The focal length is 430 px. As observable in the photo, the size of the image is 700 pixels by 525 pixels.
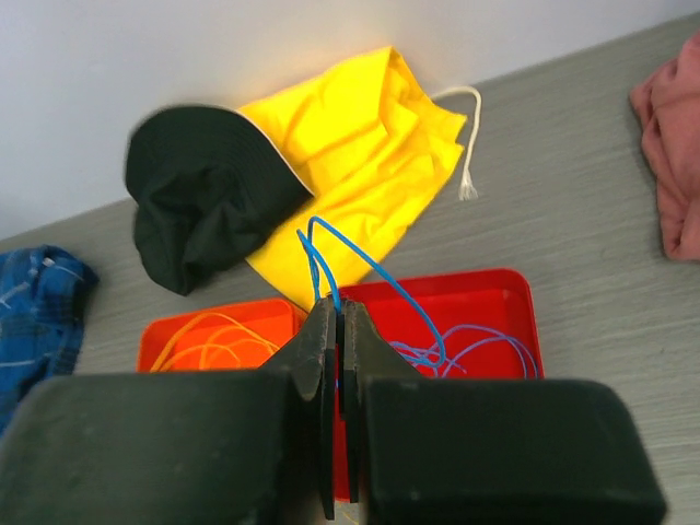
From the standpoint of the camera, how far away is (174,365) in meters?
0.492

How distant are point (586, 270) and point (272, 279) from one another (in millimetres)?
323

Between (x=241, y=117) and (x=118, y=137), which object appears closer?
(x=241, y=117)

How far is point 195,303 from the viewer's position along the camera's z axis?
524mm

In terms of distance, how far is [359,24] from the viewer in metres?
0.428

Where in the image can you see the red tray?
(498,293)

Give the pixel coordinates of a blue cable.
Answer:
[377, 267]

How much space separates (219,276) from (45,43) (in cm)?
28.9

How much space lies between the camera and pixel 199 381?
35 millimetres

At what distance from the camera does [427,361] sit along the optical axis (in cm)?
40.5

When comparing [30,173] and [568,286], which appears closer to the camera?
[568,286]

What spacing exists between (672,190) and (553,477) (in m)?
0.446

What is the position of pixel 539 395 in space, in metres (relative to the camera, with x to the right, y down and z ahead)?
(0.015, 0.011, 0.034)

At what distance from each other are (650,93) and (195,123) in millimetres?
459

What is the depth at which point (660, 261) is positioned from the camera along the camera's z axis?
14.92 inches

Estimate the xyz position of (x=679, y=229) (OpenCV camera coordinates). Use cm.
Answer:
(27.9, -2.8, 36.0)

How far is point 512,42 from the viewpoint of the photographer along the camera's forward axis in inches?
18.33

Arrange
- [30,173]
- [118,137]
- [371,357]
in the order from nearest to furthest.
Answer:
[371,357]
[118,137]
[30,173]

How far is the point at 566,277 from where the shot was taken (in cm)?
39.9
